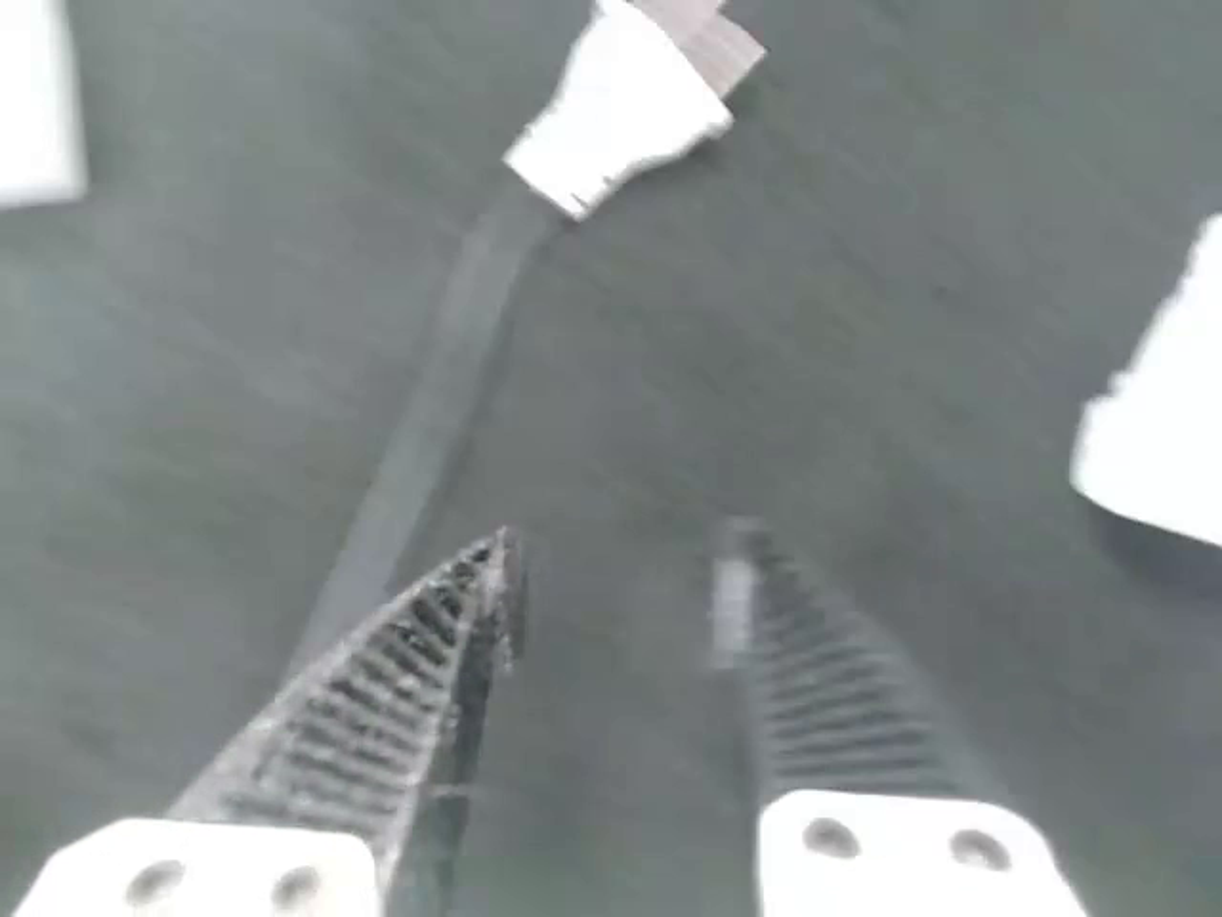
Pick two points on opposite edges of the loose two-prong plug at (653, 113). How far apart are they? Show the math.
Actual size ≈ 3.4 cm
Edge pixels: (567, 61), (701, 142)
Size in the image = √((701 − 567)² + (142 − 61)²) = 157 px
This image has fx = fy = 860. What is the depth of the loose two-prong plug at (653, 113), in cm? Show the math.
Distance = focal length × actual size ÷ size in the image = 860 × 3.4 ÷ 157 = 18.6 cm
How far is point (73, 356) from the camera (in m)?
0.190
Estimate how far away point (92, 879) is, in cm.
7.1
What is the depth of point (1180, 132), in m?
0.183
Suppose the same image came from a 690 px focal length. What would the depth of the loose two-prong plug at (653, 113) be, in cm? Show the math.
Distance = focal length × actual size ÷ size in the image = 690 × 3.4 ÷ 157 = 14.9 cm
